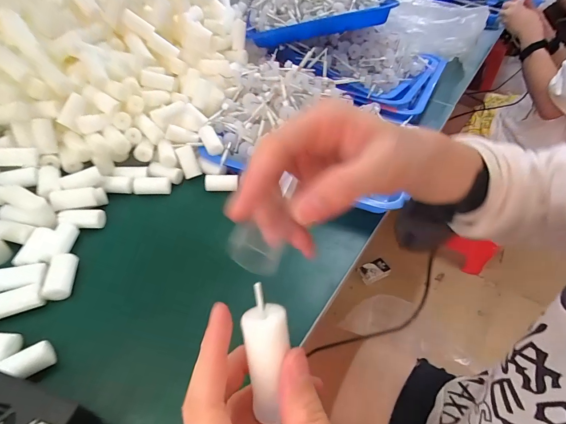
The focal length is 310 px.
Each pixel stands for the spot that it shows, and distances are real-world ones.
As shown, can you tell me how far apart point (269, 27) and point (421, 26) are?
0.40 meters

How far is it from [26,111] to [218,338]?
366mm

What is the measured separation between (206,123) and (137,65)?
0.376 ft

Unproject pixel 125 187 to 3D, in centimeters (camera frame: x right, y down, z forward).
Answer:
(-19.4, -2.9, 38.0)

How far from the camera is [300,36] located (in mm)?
514

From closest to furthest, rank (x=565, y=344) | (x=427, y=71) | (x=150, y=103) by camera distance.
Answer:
1. (x=565, y=344)
2. (x=150, y=103)
3. (x=427, y=71)

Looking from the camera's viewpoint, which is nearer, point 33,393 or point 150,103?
point 33,393

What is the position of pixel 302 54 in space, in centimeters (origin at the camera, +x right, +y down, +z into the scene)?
(3.6, -28.9, 56.6)

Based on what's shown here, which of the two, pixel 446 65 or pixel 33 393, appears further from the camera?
pixel 446 65

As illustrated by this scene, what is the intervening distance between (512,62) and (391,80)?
87.90 inches

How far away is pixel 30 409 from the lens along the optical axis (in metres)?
0.18

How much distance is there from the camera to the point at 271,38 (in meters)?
0.50

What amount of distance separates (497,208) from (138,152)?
390mm

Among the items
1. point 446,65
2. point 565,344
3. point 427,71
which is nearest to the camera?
point 565,344

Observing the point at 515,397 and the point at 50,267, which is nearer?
the point at 515,397

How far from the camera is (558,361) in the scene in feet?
0.75

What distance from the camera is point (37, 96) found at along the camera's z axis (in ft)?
1.14

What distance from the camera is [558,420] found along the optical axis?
0.23 m

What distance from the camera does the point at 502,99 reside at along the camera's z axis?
1191mm

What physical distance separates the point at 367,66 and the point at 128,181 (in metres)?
0.44

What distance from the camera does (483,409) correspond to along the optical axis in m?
0.26

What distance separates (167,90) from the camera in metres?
0.43

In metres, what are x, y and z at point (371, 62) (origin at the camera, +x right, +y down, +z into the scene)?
(0.152, -0.259, 0.534)
